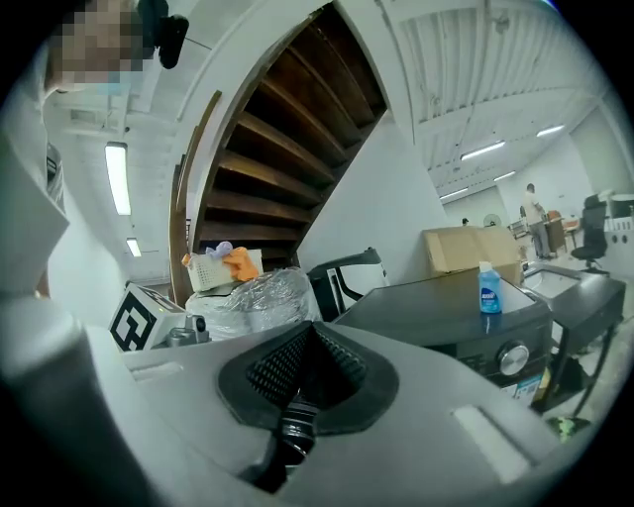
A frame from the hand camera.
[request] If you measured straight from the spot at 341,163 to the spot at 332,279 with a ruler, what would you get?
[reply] 1.24m
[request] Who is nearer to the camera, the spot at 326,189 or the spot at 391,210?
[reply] the spot at 391,210
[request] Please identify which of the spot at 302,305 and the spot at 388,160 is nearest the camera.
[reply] the spot at 302,305
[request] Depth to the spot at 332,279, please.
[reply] 1.10m
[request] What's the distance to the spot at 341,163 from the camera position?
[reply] 1.50m
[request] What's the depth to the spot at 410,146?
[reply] 1.20m
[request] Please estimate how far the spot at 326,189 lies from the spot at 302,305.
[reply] 1.37m
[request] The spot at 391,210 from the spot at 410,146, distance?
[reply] 0.73m
